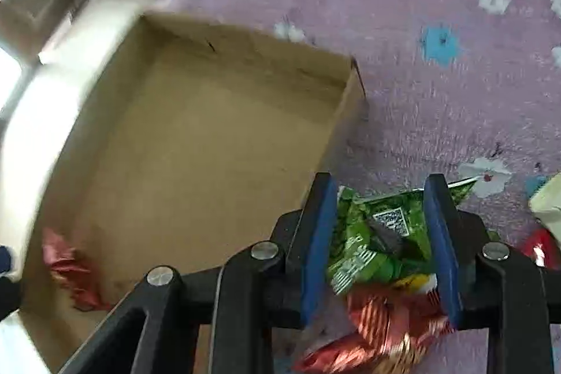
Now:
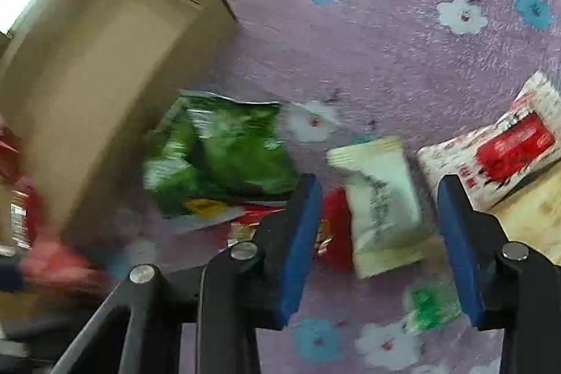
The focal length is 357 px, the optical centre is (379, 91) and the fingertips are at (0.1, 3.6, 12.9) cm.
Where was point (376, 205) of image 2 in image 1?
out of view
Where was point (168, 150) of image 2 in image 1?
[351, 247]
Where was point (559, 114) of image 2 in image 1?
out of view
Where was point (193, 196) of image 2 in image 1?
[392, 279]
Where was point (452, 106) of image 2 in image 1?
out of view
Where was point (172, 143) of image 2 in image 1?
[352, 239]
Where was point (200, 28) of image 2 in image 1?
[347, 110]
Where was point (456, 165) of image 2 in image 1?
out of view
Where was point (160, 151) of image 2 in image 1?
[343, 251]
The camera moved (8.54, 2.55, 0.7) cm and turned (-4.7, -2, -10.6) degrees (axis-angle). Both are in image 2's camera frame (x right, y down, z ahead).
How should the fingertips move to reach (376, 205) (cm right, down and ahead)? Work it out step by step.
Match in image 1: out of view, so can't triangulate
Depth by eye ~ 13.1 cm
Right of the camera = (x - centre x) * depth / focal length = (376 - 379) * 13.1 / 357 = -0.1 cm
Down from the camera = (y - centre y) * depth / focal length = (205 - 91) * 13.1 / 357 = 4.2 cm
From the fingertips = (right, down, depth) - fingertips = (-0.1, 4.2, 13.1) - (0.1, 3.6, 12.9) = (-0.2, 0.6, 0.2) cm
Between the fingers? yes
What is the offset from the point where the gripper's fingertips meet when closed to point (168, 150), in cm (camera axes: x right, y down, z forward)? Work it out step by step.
Match in image 1: (351, 247)
Lens distortion: too large to triangulate
Depth by eye ~ 13.9 cm
Right of the camera ~ -9.5 cm
Down from the camera ~ 2.7 cm
From the fingertips = (right, down, depth) - fingertips = (-9.5, 2.7, 13.9) - (0.1, 3.6, 12.9) = (-9.6, -0.9, 1.0) cm
Between the fingers? no
